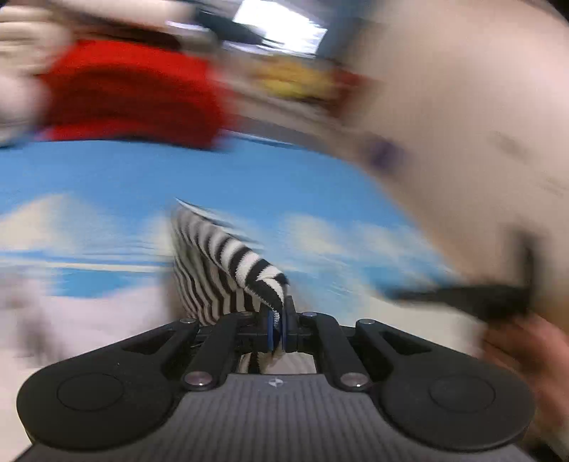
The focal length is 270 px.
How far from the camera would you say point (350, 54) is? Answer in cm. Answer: 173.2
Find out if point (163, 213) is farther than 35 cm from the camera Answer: Yes
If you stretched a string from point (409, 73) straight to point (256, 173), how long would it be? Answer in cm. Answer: 136.3
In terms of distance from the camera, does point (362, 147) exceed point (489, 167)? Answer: Yes
